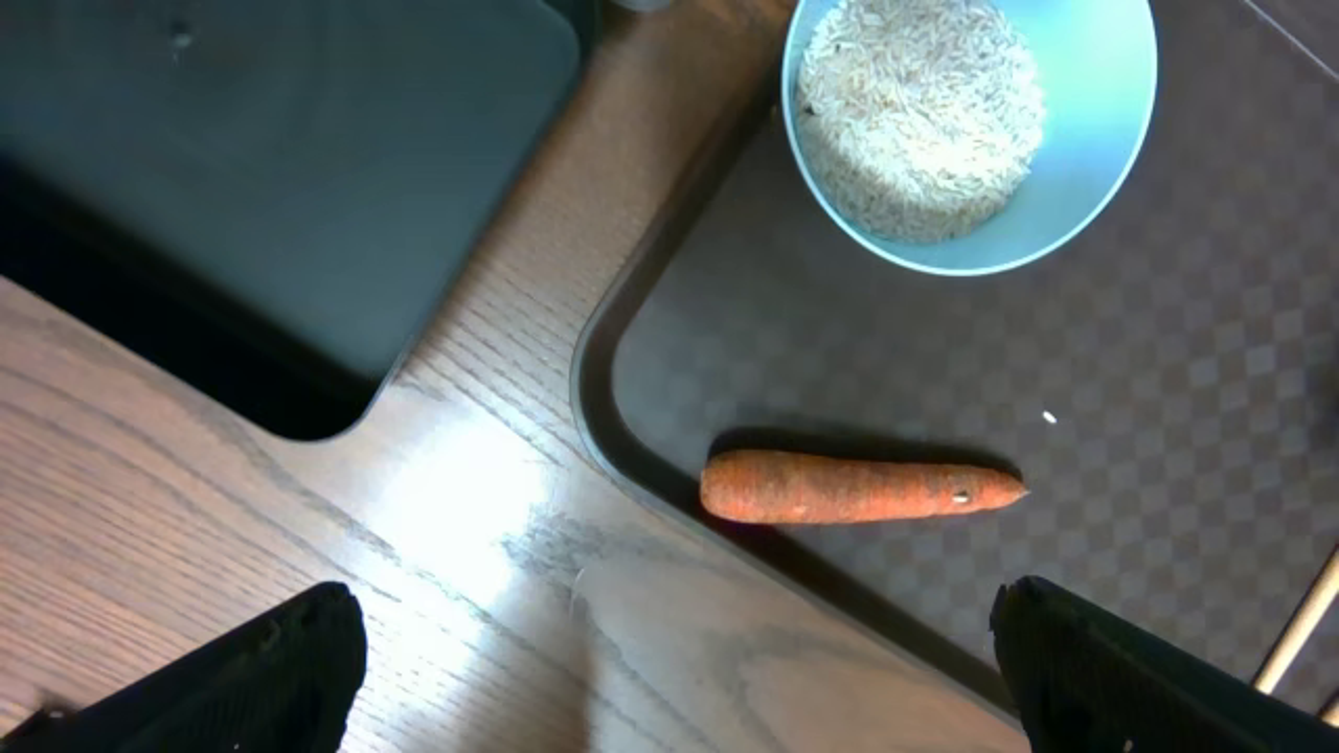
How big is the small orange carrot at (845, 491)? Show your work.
Physical size ≈ 12.8 cm
Opposite edges: (701, 483), (1015, 501)
Size in pixels = √((1015 - 701)² + (501 - 483)²) = 315 px
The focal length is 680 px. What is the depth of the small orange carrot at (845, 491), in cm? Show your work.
Distance = focal length · physical size / size in pixels = 680 · 12.8 / 315 = 27.6 cm
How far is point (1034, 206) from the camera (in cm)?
24.2
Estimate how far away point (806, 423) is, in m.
0.276
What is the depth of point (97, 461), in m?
0.269
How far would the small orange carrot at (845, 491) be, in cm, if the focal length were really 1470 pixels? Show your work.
Distance = focal length · physical size / size in pixels = 1470 · 12.8 / 315 = 59.7 cm
